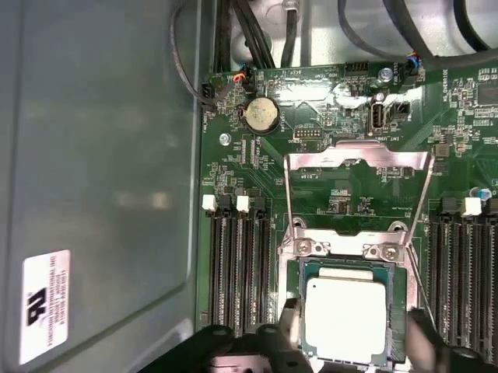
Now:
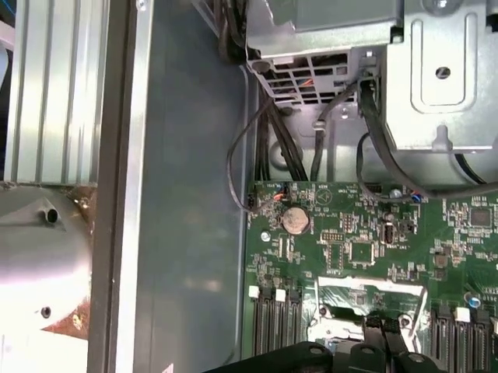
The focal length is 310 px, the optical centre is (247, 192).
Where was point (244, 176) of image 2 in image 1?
[198, 64]
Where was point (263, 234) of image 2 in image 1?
[222, 136]
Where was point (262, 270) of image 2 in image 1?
[221, 182]
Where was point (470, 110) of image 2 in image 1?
out of view
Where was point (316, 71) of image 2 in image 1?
out of view
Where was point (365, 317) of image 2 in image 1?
[349, 229]
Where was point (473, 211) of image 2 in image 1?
[480, 87]
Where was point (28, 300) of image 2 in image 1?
out of view
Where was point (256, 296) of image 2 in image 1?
[212, 208]
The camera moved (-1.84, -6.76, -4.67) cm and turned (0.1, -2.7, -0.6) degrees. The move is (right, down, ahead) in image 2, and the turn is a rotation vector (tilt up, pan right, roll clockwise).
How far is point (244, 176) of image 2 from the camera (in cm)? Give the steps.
Same point in image 1: (198, 64)
Lens distortion: small
With the camera's turn undone = (198, 64) rotated by (-0.1, 2.7, 0.6) degrees = (214, 65)
Disparity in y = 65 − 176 = -111 px
Pixels from centre = 65 − 192 = -127 px
Depth = (focal length × move down − pixels from centre × move ahead) ÷ disparity = (310 × (-6.76) − (-127) × (-4.67)) ÷ (-111) = (-2095.6 − 593.09) ÷ (-111) = -2688.69 ÷ (-111) = 24.2 cm
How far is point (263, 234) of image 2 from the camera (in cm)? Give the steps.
Same point in image 1: (222, 136)
Lens distortion: small
With the camera's turn undone = (222, 136) rotated by (-0.1, 2.7, 0.6) degrees = (237, 137)
Disparity in y = 137 − 234 = -97 px
Pixels from centre = 137 − 192 = -55 px
Depth = (focal length × move down − pixels from centre × move ahead) ÷ disparity = (310 × (-6.76) − (-55) × (-4.67)) ÷ (-97) = (-2095.6 − 256.85) ÷ (-97) = -2352.45 ÷ (-97) = 24.3 cm
